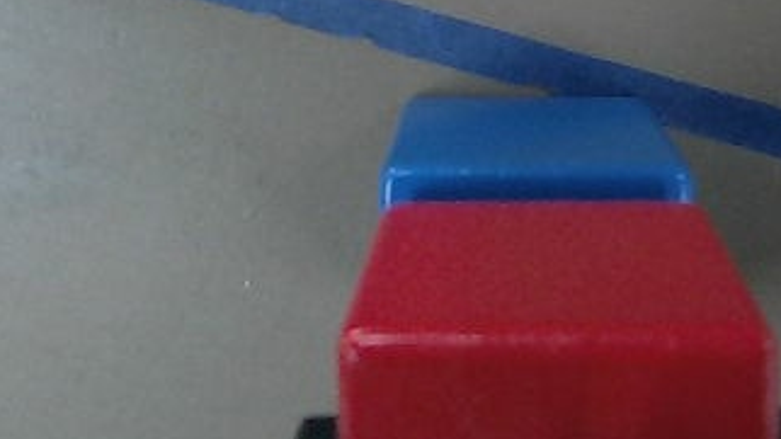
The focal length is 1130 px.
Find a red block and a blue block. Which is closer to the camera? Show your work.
Red block: at (554, 435), depth ≈ 13.1 cm
Blue block: at (532, 154), depth ≈ 18.7 cm
Comparison: 13.1 < 18.7
Closer: red block
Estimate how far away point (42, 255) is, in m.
0.23
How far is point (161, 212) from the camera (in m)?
0.23
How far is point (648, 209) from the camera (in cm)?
16.6
